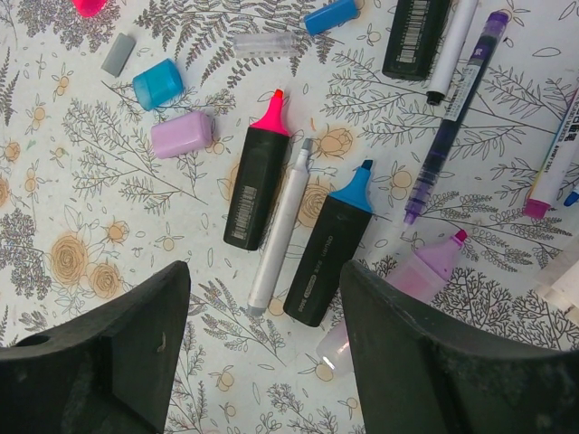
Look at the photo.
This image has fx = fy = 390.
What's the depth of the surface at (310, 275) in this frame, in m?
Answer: Approximately 0.224 meters.
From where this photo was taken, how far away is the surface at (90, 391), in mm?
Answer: I'd say 64 millimeters.
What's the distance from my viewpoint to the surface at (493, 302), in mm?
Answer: About 206 millimeters from the camera.
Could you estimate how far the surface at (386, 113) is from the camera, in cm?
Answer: Around 22.7 centimeters.
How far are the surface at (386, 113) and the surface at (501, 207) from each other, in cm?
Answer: Around 7.9 centimeters.
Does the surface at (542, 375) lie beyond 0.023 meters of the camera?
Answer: Yes.
